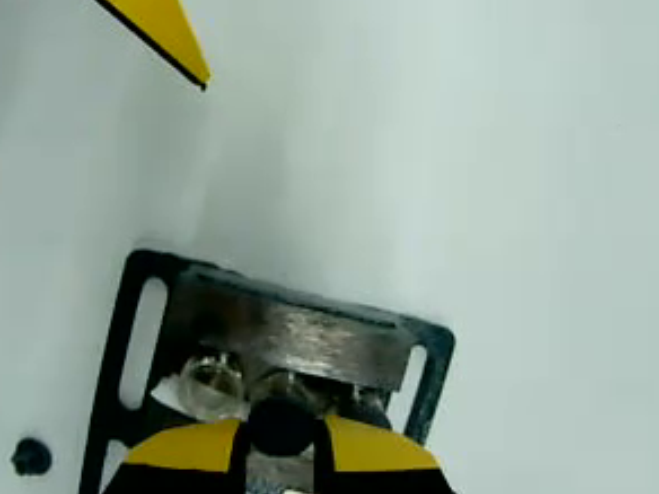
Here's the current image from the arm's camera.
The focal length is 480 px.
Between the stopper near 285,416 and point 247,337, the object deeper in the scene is point 247,337.
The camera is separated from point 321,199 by 19cm.
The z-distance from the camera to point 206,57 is 19cm.
